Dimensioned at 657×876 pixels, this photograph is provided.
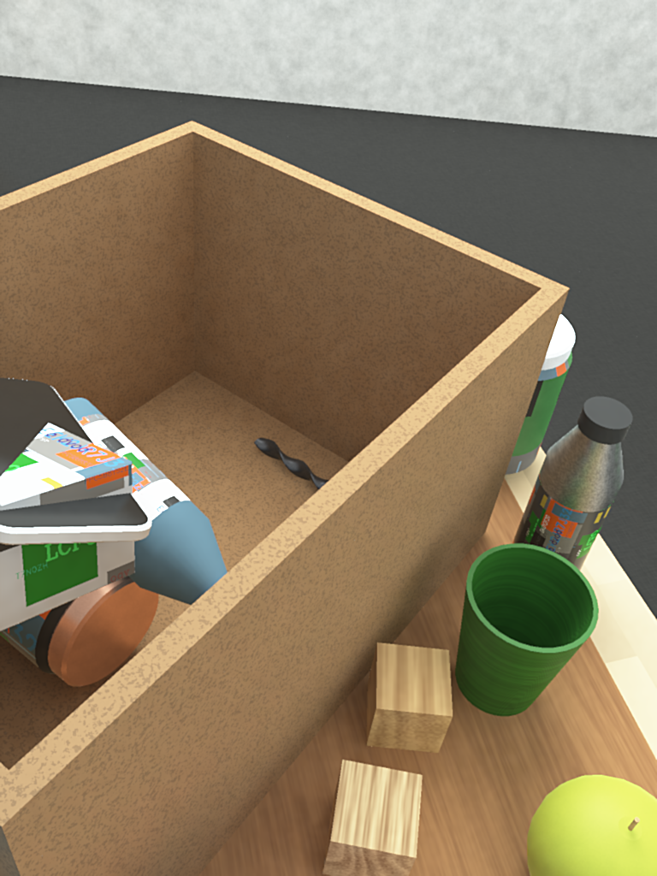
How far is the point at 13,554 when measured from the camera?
37.4 cm

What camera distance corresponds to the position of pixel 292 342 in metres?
0.656

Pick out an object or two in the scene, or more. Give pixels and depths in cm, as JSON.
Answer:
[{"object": "bottle", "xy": [577, 482], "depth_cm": 53.8}, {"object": "cup", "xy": [527, 614], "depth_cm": 55.4}]

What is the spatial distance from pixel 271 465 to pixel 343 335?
12.5cm

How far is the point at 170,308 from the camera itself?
68.2 centimetres

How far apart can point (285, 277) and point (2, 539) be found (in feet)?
1.084

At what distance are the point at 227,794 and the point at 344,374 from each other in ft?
1.034

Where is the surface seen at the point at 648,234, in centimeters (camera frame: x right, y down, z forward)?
(101.4, -64.3, 271.8)

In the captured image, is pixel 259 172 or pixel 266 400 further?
pixel 266 400

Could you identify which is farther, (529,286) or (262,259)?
(262,259)

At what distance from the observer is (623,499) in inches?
72.44

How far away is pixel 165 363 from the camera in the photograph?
2.335 ft

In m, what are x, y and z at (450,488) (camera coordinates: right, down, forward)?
(0.071, 0.030, 0.500)

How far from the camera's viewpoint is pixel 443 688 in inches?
19.77

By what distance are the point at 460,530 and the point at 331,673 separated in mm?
148

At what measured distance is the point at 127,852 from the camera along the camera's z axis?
0.351m

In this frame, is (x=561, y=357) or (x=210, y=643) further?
(x=561, y=357)

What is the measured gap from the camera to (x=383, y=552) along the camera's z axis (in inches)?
17.66
